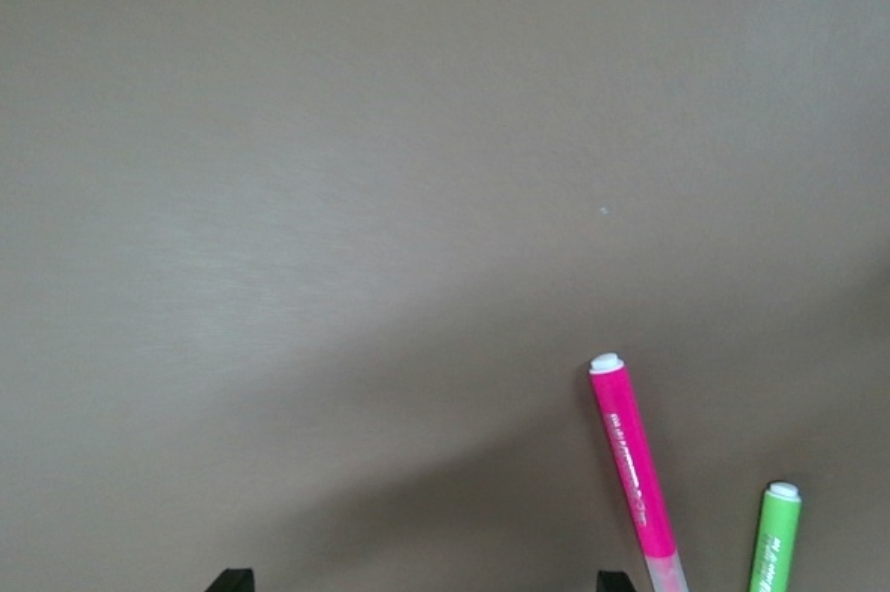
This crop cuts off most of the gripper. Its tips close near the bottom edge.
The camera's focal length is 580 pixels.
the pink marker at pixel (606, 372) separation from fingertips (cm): 12.9
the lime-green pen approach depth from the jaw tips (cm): 10.7
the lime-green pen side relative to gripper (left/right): right
